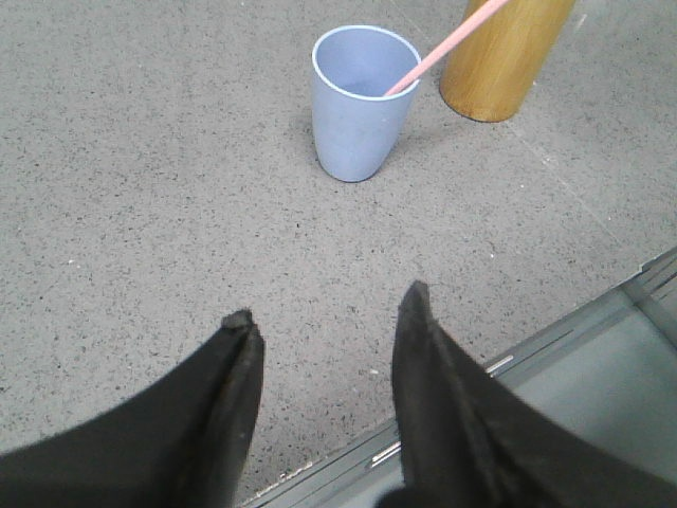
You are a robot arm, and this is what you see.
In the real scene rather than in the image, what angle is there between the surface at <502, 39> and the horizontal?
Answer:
87°
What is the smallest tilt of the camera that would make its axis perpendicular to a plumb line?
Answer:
58°
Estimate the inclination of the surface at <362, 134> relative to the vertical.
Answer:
8°
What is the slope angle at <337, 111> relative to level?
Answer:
83°
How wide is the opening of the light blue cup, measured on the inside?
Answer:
73 mm
